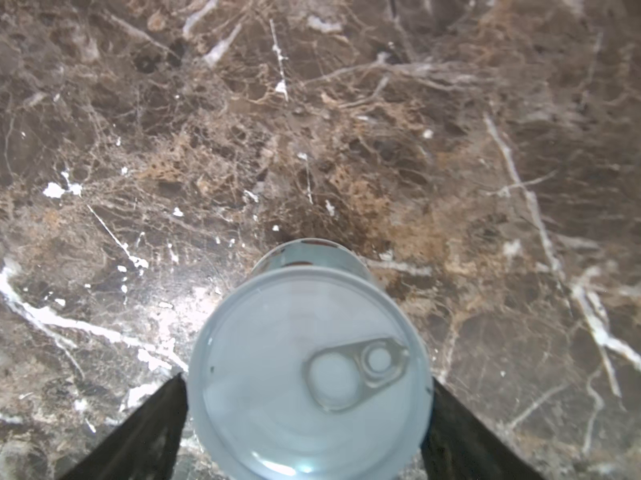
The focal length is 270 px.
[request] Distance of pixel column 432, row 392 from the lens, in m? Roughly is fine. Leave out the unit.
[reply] 0.08
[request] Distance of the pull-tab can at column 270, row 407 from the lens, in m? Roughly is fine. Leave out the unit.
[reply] 0.07
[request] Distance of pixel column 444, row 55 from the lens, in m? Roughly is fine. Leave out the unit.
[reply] 0.13
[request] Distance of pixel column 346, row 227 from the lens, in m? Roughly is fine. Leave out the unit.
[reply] 0.14
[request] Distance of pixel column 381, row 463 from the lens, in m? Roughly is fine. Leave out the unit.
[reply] 0.08
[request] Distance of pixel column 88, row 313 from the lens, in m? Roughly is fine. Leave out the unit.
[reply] 0.14
